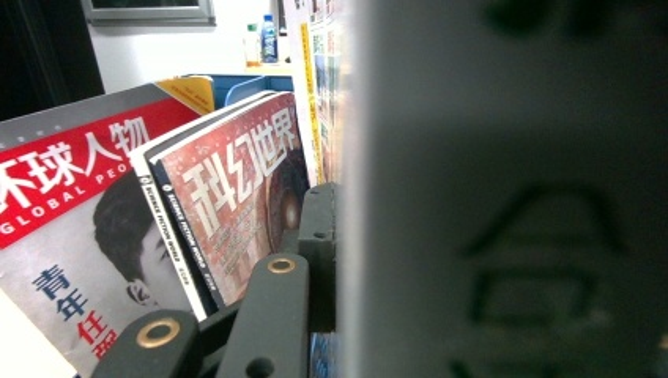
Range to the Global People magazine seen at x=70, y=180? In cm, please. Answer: ~23.3 cm
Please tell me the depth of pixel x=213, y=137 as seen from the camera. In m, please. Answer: ~0.212 m
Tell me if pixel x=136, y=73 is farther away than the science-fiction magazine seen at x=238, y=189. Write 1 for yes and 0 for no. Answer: 1
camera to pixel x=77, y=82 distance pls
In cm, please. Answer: ~138.0 cm
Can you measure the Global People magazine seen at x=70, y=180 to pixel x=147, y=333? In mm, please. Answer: ~224 mm
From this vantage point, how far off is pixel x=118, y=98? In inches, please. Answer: ~10.3 in
